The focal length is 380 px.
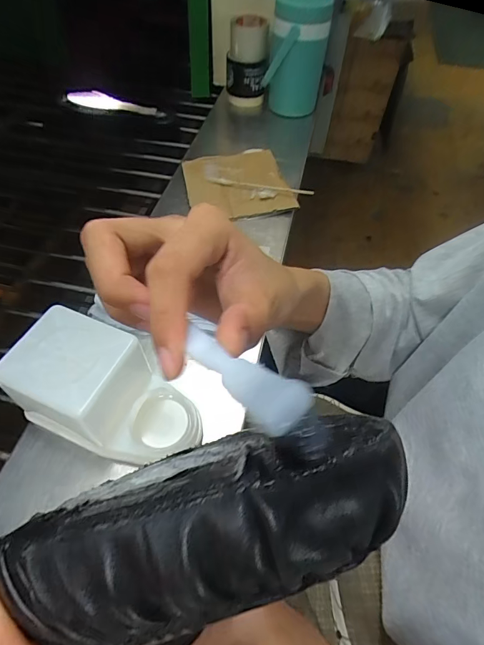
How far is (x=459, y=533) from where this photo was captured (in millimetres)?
232

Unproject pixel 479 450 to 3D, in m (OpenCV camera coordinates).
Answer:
(0.153, 0.082, 0.250)

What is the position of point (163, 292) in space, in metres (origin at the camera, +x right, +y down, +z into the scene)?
(-0.032, -0.012, 0.155)

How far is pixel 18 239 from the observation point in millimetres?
1092

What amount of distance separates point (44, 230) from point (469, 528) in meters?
1.17

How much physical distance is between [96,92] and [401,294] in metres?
0.84

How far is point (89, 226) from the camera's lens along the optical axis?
0.551 feet

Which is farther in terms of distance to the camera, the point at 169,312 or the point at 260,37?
the point at 260,37

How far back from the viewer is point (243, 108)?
3.002 ft

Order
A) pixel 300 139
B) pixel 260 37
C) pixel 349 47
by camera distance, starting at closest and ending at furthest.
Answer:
pixel 260 37 → pixel 300 139 → pixel 349 47

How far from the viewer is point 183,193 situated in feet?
2.25

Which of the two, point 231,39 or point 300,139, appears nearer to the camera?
point 231,39

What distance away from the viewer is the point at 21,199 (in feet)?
3.27

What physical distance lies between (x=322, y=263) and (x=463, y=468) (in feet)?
5.17

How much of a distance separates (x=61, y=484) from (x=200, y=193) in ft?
1.66

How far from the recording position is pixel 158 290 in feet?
0.51

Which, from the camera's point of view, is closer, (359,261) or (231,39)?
(231,39)

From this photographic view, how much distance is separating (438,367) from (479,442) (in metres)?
0.10

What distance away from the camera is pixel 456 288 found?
31.7 cm

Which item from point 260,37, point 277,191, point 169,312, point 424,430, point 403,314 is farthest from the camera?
point 260,37

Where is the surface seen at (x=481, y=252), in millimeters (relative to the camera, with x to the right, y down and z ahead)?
(188, -55, 300)

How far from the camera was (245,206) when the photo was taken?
0.67 meters

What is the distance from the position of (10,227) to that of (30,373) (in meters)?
0.89
